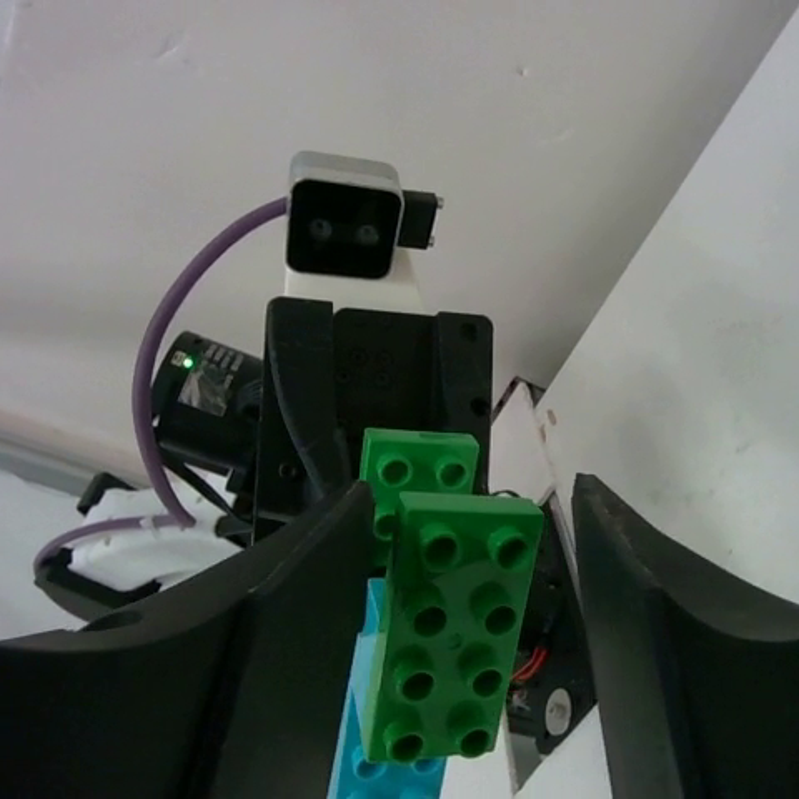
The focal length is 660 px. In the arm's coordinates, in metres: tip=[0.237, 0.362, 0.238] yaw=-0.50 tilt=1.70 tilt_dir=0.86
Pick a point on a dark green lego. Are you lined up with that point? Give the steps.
Dark green lego: pixel (465, 550)
Where the gripper would land, going straight down: right of the picture
Gap right in the picture ≈ -0.004 m
Gap up in the picture ≈ -0.015 m
Picture right, in the arm's axes = (cos(yaw), sin(yaw)) = (cos(-0.50), sin(-0.50)) = (0.878, -0.479)
Picture up, in the arm's axes = (-sin(yaw), cos(yaw)) = (0.479, 0.878)
Move = gap right × picture right + gap up × picture up = -0.004 × (0.878, -0.479) + (-0.015) × (0.479, 0.878) = (-0.011, -0.011) m
Target = tip + move = (0.237, 0.362) + (-0.011, -0.011) = (0.226, 0.351) m
Length of the move = √((-0.011)² + (-0.011)²) = 0.016 m
Lined up (within 0.02 m)? 0.016 < 0.02, so yes
